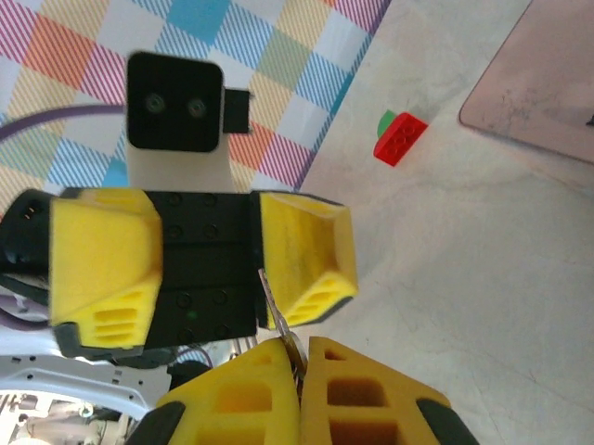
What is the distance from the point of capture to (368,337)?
15.17 inches

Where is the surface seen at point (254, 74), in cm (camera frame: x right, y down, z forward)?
(-7.3, -28.9, 70.3)

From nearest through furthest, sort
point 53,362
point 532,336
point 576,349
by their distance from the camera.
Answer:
point 576,349 → point 532,336 → point 53,362

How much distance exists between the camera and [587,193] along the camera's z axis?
9.57 inches

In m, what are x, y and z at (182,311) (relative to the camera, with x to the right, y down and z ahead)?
(-0.047, 0.037, 0.154)

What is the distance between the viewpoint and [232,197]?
17.2 centimetres

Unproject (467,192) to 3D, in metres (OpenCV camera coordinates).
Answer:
(0.162, -0.029, 0.337)

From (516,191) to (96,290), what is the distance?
0.309 meters

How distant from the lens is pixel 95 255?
8.8cm

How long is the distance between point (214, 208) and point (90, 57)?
617 millimetres

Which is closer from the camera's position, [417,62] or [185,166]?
[185,166]

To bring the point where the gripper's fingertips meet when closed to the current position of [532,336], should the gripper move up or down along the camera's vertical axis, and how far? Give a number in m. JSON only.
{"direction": "down", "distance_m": 0.041}

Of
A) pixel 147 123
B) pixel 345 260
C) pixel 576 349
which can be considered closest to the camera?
pixel 345 260

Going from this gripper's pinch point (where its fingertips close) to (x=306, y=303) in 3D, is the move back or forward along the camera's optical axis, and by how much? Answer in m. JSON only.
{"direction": "forward", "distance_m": 0.032}

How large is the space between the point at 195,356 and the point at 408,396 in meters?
0.533

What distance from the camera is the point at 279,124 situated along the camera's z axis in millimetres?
745

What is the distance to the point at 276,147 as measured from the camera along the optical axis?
757 millimetres

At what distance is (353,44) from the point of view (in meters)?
0.739

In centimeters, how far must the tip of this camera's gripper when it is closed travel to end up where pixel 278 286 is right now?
4.8

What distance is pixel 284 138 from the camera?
75.6cm

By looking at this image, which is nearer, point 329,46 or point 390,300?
point 390,300

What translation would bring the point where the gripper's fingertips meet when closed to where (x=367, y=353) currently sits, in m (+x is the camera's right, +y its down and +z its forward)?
(0.076, 0.100, 0.285)

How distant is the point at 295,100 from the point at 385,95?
0.242 meters

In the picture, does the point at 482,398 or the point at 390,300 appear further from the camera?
the point at 390,300

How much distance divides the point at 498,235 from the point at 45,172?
0.721 metres

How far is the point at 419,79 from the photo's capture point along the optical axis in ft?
1.568

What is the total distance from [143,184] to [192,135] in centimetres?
3.2
